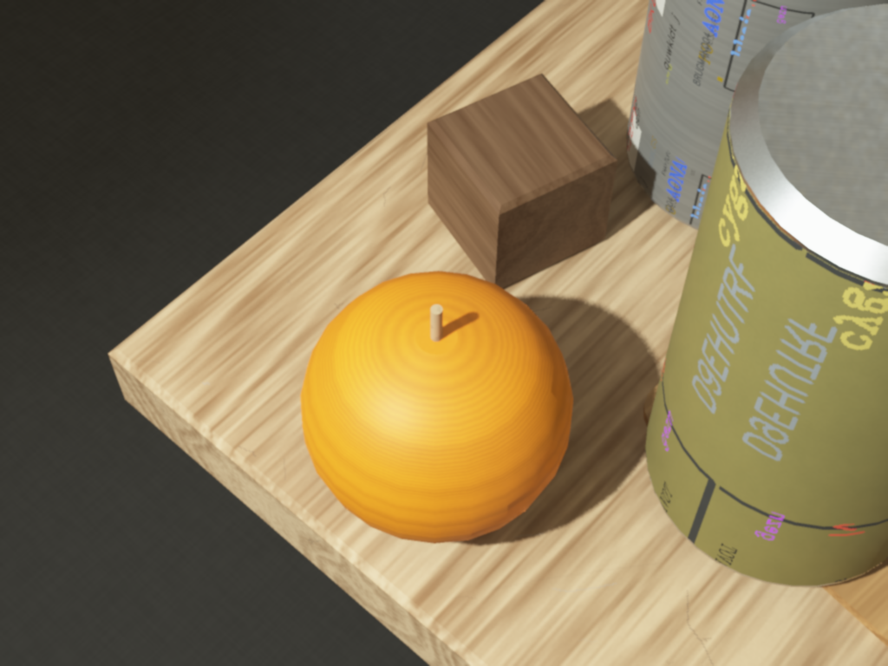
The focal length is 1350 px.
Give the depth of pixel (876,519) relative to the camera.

0.280 meters

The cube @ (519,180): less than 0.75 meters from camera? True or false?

true

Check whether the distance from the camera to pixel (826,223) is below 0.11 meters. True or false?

false

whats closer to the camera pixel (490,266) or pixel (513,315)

pixel (513,315)

